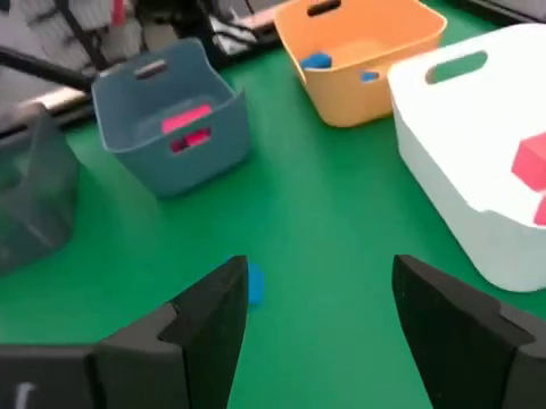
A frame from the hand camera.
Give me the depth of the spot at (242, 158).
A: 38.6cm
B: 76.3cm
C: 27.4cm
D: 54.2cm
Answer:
A
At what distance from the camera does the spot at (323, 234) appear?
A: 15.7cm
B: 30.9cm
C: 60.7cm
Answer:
B
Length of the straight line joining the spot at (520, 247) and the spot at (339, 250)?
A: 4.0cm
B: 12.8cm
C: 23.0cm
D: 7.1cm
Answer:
B
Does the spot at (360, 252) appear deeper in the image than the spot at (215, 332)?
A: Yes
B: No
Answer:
A
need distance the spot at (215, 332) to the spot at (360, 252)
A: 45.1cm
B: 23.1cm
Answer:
B
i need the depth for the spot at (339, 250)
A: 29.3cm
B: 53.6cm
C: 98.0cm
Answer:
A
